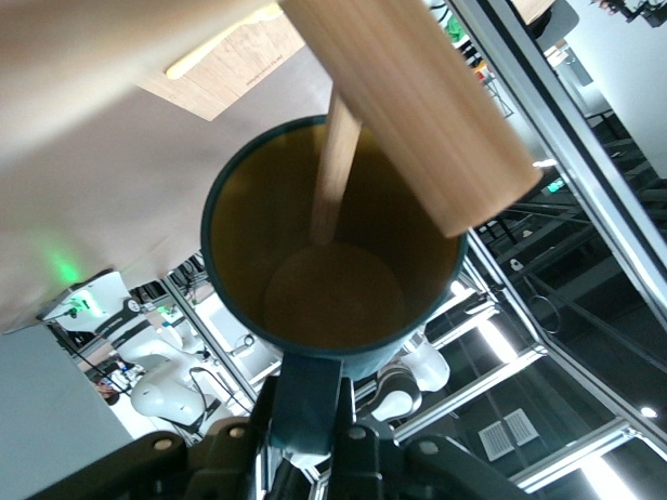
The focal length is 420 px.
The thin peg at (336,166) vs the thick post at (417,100), which is nearer the lens? Answer in a sentence.
Answer: The thick post is in front.
Work out how far the cup at (330,295) is from the camera's viewpoint. Tell me briefly.
Answer: 196 mm.
I need to know which is nearer the camera, point (582,149) or point (251,284). Answer in a sentence.
Answer: It looks like point (251,284) is nearer.
How far off is the cup at (330,295) from point (582,149)? Tell me briefly.
Answer: About 426 mm apart.
Please tell me whether point (17,91) or point (38,38) is farther from the camera. Answer in a sentence.
Answer: Point (17,91) is more distant.
